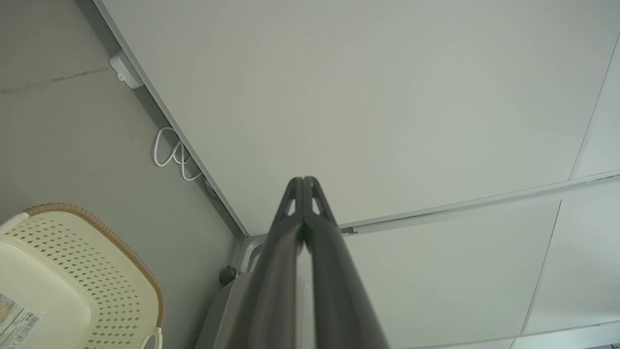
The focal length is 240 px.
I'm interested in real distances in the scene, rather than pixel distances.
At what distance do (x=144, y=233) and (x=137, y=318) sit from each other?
0.776 feet

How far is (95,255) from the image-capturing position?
1.277ft

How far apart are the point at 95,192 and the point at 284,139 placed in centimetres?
47.3

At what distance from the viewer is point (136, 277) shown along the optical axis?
1.371 ft

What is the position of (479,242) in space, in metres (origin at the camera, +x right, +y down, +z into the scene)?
(0.661, 0.297, 0.904)

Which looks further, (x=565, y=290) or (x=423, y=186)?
(x=565, y=290)

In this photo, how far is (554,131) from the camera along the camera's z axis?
0.671 metres

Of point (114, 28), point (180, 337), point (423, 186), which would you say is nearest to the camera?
point (114, 28)

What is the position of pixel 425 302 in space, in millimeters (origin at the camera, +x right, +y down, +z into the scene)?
(573, 681, 1159)

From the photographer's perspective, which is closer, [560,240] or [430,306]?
[560,240]

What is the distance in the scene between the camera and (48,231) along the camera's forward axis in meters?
0.349

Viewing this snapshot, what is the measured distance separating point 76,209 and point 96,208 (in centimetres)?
21.6

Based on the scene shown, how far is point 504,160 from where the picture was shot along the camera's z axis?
28.97 inches

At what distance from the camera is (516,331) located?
4.180 feet

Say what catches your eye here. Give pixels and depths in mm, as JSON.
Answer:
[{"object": "basket", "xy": [73, 271], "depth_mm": 400}]

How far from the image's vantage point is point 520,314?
1.179 metres

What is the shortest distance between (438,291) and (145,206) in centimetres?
125.6

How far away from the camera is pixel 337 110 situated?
66.7cm
